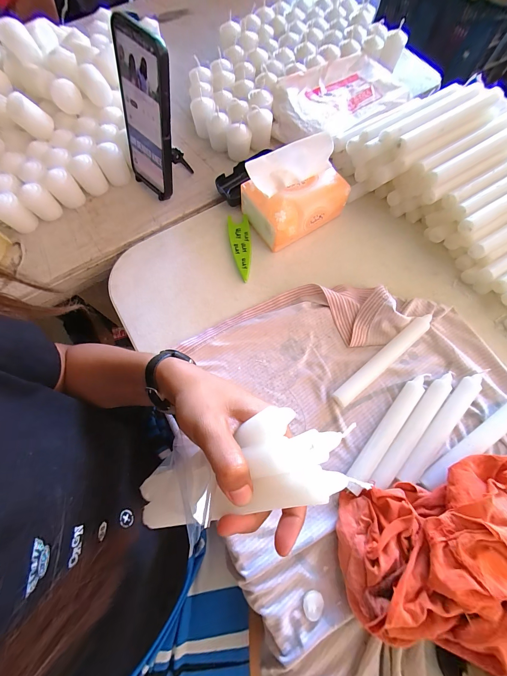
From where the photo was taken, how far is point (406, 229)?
0.390m

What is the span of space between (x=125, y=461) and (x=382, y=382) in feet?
1.052

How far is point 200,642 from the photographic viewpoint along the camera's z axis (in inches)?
13.91

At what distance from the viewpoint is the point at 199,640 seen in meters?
0.354

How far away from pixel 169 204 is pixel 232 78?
24.7 cm

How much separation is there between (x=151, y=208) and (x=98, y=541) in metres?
0.417

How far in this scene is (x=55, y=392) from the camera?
0.865 ft

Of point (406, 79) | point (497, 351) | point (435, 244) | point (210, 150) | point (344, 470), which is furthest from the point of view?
point (406, 79)

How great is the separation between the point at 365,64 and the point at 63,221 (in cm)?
57.1

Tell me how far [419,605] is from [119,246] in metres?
0.513

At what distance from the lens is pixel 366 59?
17.96 inches

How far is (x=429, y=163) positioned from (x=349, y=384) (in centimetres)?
28.5

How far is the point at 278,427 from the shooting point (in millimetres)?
160

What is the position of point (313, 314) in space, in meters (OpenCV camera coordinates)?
(0.077, -0.031, 0.337)

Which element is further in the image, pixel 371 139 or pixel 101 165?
pixel 101 165

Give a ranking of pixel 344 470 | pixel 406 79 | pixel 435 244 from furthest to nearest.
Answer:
pixel 406 79 → pixel 435 244 → pixel 344 470

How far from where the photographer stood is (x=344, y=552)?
24.9cm

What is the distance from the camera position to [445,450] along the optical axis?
29.1 cm

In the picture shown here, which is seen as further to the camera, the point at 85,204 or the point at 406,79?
the point at 406,79

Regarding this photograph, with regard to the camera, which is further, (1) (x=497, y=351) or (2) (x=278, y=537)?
(1) (x=497, y=351)

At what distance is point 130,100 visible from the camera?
31.8 cm

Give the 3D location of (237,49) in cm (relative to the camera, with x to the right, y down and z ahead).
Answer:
(-2.8, -50.5, 46.0)

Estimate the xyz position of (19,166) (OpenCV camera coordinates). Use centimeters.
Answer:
(-33.8, -24.9, 38.0)
